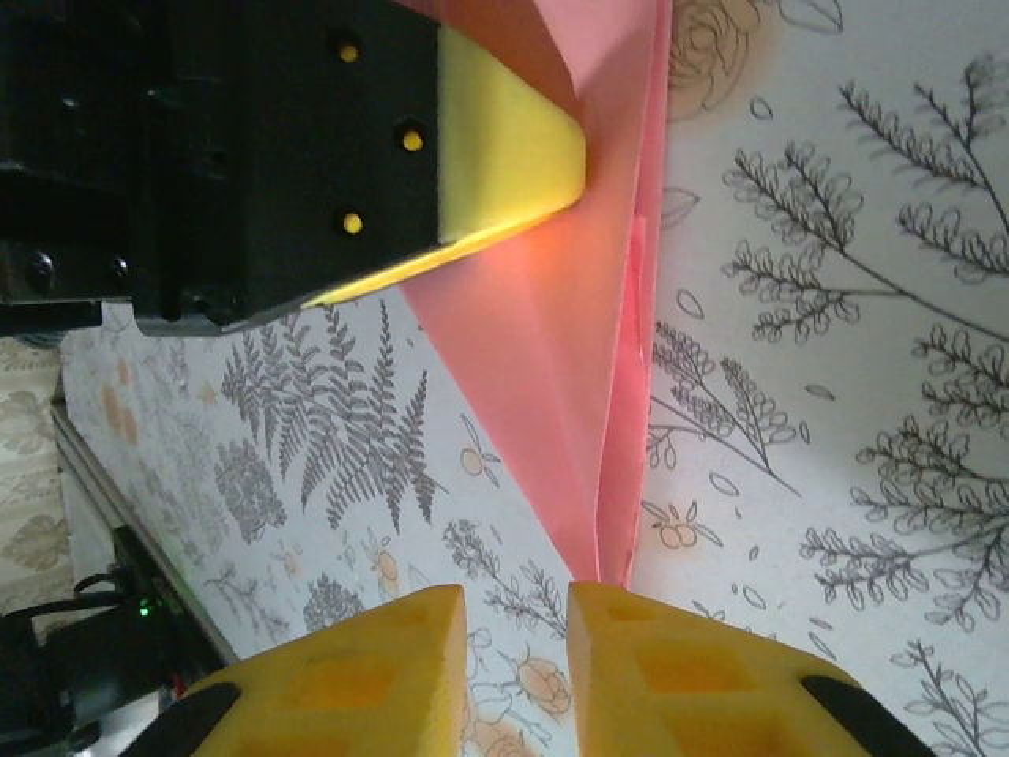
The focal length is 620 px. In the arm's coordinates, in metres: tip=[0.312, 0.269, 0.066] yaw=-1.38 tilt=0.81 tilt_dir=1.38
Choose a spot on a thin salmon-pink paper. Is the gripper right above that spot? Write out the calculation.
Thin salmon-pink paper: pixel (547, 350)
Going straight down, the gripper lands at: (687, 512)
Offset right in the image ≈ -0.036 m
Offset up in the image ≈ 0.032 m
Image right, in the arm's axes = (cos(yaw), sin(yaw)) = (cos(-1.38), sin(-1.38)) = (0.190, -0.982)
Image up, in the arm's axes = (-sin(yaw), cos(yaw)) = (0.982, 0.190)
Move = offset right * image right + offset up * image up = -0.036 * (0.190, -0.982) + 0.032 * (0.982, 0.190) = (0.025, 0.041) m
New position = tip + move = (0.312, 0.269) + (0.025, 0.041) = (0.337, 0.310) m
Distance to move = sqrt(0.025^2 + 0.041^2) = 0.048 m
Lined up (within 0.02 m)? 0.048 >= 0.02, so no
